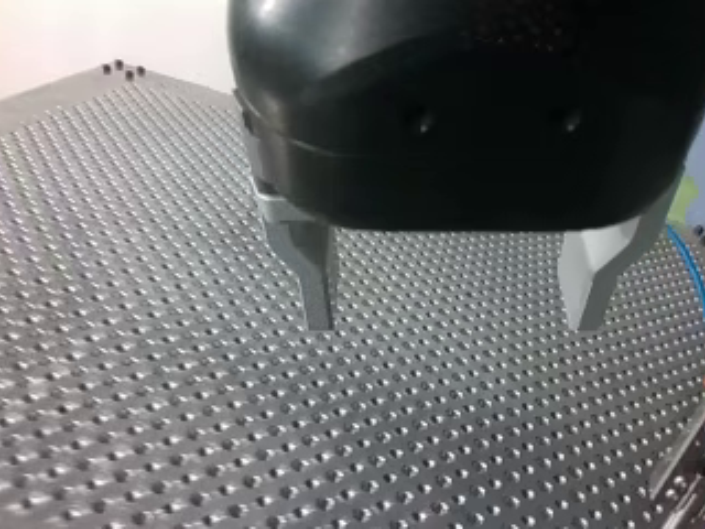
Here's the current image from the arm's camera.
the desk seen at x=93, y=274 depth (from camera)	19.3in
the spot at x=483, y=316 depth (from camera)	21.4in
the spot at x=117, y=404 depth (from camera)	15.2in
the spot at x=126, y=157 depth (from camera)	26.3in
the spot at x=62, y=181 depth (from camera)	23.5in
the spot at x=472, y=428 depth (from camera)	16.6in
